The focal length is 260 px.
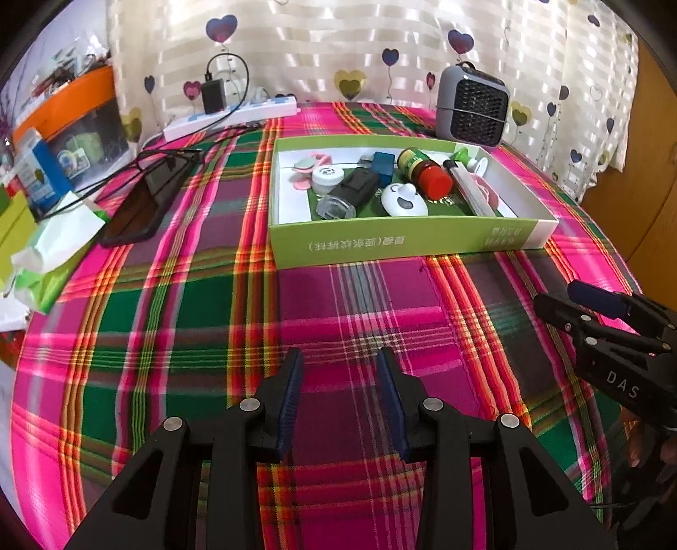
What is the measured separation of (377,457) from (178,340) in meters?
0.124

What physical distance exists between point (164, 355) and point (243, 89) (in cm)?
54.2

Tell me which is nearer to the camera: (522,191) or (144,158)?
(522,191)

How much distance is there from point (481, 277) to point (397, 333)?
82mm

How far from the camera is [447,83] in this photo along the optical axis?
25.2cm

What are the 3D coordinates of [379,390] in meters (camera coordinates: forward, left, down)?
(0.120, -0.020, 0.050)

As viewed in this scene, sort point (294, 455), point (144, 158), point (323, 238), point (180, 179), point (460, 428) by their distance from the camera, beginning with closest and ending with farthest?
1. point (460, 428)
2. point (294, 455)
3. point (323, 238)
4. point (180, 179)
5. point (144, 158)

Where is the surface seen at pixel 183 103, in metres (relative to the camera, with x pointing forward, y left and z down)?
(0.387, 0.335, -0.401)

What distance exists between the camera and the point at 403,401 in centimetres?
8.0

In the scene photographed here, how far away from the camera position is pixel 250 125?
0.357m

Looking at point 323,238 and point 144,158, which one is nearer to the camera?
point 323,238

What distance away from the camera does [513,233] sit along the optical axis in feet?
0.549

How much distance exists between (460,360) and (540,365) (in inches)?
2.51

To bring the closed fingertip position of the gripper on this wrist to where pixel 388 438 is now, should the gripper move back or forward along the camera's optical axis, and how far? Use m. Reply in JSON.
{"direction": "back", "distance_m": 0.025}

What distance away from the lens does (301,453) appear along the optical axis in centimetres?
10.0

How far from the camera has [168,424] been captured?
6.0 centimetres

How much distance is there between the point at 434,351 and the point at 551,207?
28.9 cm

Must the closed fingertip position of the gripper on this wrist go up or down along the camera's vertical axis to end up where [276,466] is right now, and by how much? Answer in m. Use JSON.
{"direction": "down", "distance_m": 0.046}

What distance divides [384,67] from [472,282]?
521 mm

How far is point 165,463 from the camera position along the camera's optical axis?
0.151 feet

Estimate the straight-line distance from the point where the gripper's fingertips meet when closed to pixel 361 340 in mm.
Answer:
15

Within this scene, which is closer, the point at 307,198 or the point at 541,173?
the point at 307,198

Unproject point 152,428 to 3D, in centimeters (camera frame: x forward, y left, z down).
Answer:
(9.7, 9.8, 7.4)

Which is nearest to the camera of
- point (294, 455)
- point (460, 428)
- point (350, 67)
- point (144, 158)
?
point (460, 428)

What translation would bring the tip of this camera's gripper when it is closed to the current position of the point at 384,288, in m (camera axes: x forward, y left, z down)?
(0.027, -0.029, -0.034)

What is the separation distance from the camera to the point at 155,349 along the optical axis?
0.125 m

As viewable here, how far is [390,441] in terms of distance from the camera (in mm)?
104
